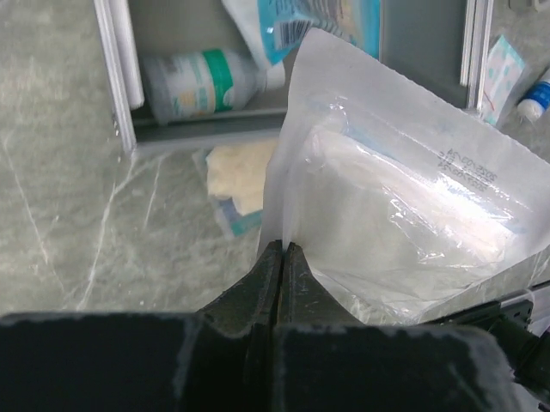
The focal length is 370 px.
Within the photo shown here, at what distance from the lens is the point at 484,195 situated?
13.8cm

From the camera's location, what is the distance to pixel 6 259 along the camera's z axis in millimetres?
281

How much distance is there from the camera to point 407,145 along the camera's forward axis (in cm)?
13.5

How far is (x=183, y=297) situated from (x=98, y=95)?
0.598ft

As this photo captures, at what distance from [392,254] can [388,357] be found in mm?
120

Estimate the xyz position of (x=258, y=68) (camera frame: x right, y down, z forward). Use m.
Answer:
(-0.012, -0.100, 0.272)

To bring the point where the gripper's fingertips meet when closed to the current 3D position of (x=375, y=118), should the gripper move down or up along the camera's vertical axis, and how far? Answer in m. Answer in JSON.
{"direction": "up", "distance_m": 0.050}

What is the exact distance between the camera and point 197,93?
25.5 cm

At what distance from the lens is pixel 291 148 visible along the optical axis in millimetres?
131

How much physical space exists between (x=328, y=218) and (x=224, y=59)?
0.169 meters

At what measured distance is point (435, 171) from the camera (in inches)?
5.41

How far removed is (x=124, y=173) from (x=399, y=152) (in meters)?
0.229

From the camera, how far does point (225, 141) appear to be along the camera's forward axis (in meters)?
0.207

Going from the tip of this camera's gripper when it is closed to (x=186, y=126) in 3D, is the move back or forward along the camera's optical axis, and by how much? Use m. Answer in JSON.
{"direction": "forward", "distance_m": 0.102}

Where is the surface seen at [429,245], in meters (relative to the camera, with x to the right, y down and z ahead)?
(0.060, 0.016, 0.140)

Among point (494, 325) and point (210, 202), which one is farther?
point (494, 325)

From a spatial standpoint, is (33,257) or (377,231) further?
(33,257)

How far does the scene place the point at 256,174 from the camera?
12.92 inches

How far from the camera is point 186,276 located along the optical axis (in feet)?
1.117

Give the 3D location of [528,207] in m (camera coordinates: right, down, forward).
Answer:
(0.100, 0.000, 0.138)

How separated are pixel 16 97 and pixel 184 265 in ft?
0.571

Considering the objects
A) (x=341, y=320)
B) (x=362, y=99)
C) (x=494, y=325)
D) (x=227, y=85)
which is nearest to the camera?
(x=341, y=320)

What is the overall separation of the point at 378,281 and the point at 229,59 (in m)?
0.188

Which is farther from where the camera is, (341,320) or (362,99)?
(362,99)

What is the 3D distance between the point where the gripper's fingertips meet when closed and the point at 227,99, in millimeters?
156

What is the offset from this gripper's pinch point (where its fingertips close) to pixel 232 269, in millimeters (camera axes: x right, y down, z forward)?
(-45, 42, 208)

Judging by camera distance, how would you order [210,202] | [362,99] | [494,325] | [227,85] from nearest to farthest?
1. [362,99]
2. [227,85]
3. [210,202]
4. [494,325]
